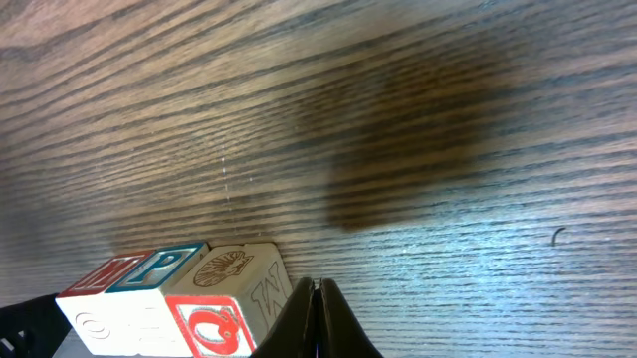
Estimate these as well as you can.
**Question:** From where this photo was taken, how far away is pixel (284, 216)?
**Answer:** 0.117 m.

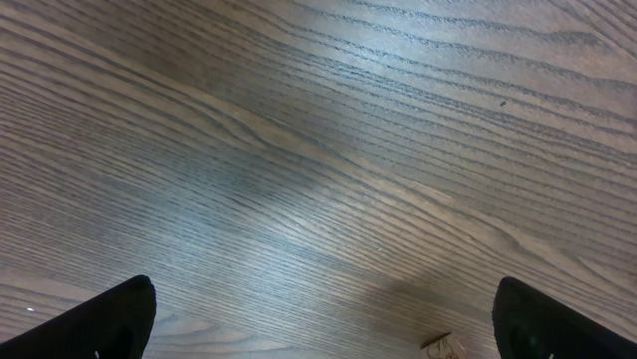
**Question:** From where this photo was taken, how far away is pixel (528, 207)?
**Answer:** 0.223 m.

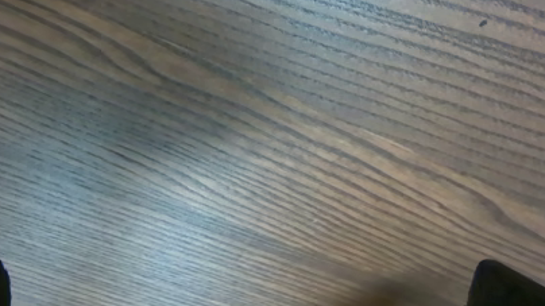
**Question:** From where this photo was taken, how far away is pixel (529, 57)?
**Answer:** 0.209 m.

